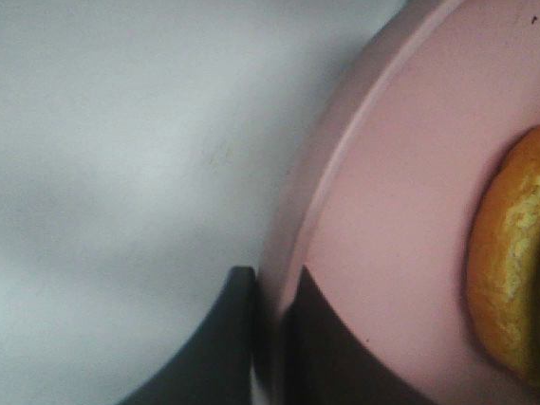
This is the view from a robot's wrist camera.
does the burger at pixel (x=520, y=253) sit closer to the lens than the spot at pixel (x=27, y=243) does Answer: yes
what depth is the spot at pixel (x=412, y=77) at
(in mm) Answer: 121 mm
Estimate how far from the lens the pink plate at pixel (x=387, y=206) is. (in mm) Answer: 133 mm
How far apart, point to point, are the spot at pixel (x=79, y=329) and the burger at pixel (x=520, y=253) in mm? Answer: 165 mm
distance from the spot at pixel (x=93, y=97) to the pink plate at pixel (x=387, y=206) in mm? Answer: 115 mm
For this image, is the spot at pixel (x=14, y=395) less than 100 mm away from the camera? Answer: no
Which one's nearer, the spot at pixel (x=55, y=9) or the spot at pixel (x=79, y=329)? Answer: the spot at pixel (x=55, y=9)
Which object, the spot at pixel (x=93, y=97) or the spot at pixel (x=400, y=293), has more distance to the camera? Answer: the spot at pixel (x=93, y=97)
